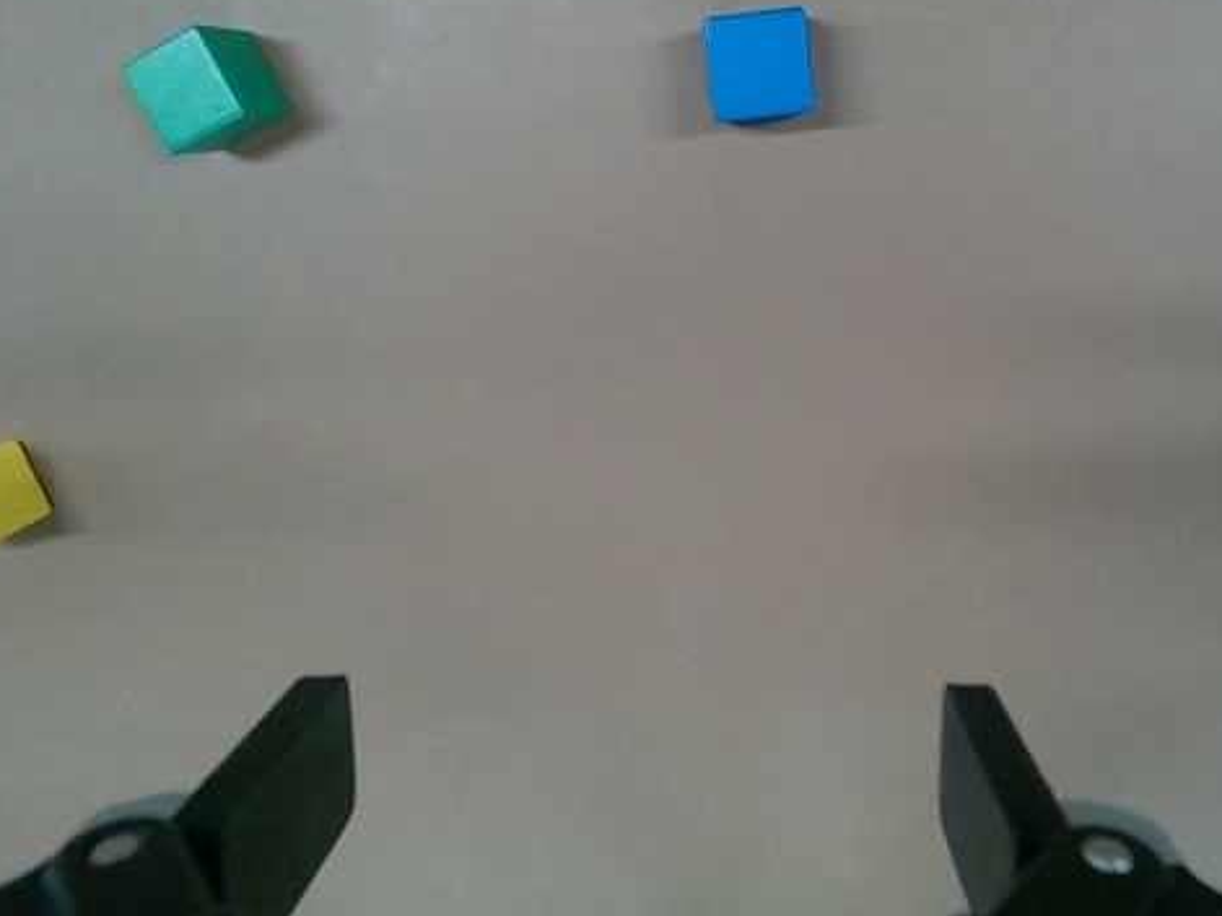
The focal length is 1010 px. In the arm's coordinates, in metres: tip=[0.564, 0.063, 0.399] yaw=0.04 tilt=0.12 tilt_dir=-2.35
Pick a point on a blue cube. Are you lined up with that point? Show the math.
Blue cube: pixel (761, 66)
Spot straight below the gripper: (763, 305)
Gap right in the image: about 0.002 m
Gap up in the image: about 0.125 m
Image right, in the arm's axes = (cos(yaw), sin(yaw)) = (cos(0.04), sin(0.04)) = (0.999, 0.040)
Image up, in the arm's axes = (-sin(yaw), cos(yaw)) = (-0.040, 0.999)
Move = gap right * image right + gap up * image up = 0.002 * (0.999, 0.040) + 0.125 * (-0.040, 0.999) = (-0.003, 0.125) m
Goal = tip + move = (0.564, 0.063) + (-0.003, 0.125) = (0.561, 0.188) m
Length of the move = sqrt((-0.003)^2 + 0.125^2) = 0.125 m
Lined up (within 0.02 m)? 0.125 >= 0.02, so no
